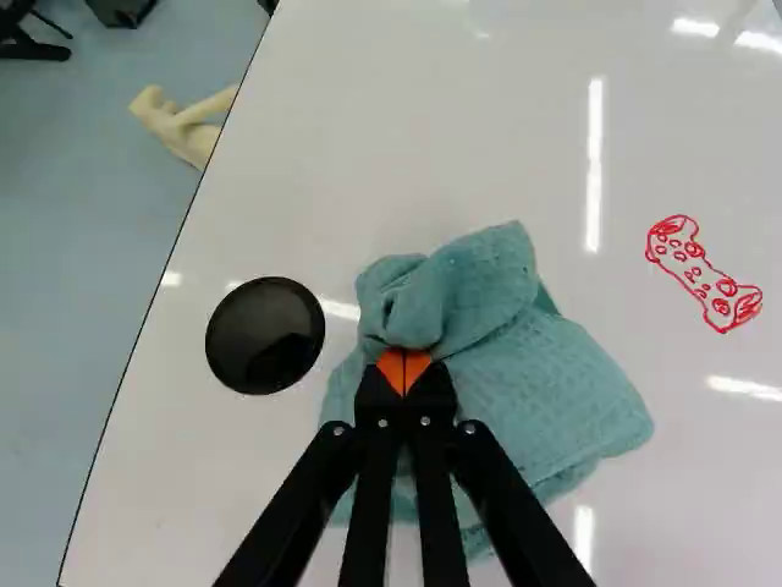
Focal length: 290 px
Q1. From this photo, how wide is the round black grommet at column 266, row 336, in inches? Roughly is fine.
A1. Best guess: 4 inches.

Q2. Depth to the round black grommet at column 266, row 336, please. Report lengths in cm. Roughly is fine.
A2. Estimated at 22 centimetres.

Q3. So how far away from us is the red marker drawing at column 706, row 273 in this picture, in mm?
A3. It's 226 millimetres away.

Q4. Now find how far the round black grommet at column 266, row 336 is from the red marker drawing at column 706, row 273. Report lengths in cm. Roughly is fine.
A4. It comes to 35 centimetres.

